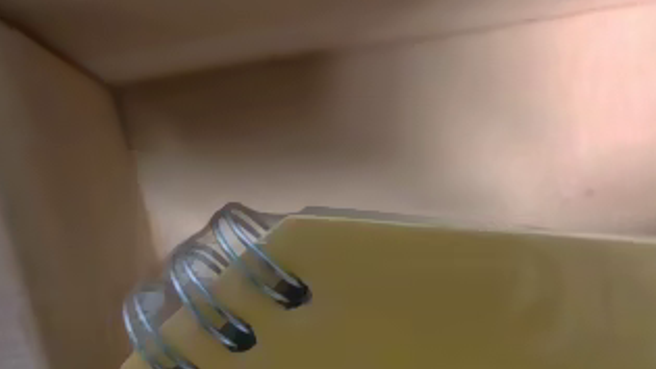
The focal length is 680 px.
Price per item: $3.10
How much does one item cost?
$3.10
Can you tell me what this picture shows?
It shows a close view of part of a yellow spiral-bound notebook or pad inside a beige, box-like space.
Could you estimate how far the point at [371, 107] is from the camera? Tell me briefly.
0.213 m or so.
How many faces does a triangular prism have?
Five faces
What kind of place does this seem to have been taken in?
It looks like the inside of a plain beige compartment, such as a shelf or a box.
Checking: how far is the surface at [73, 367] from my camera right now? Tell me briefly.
Around 0.112 m.
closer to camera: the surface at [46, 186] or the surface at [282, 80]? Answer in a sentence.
That would be the surface at [46, 186].
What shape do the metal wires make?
Curved loops
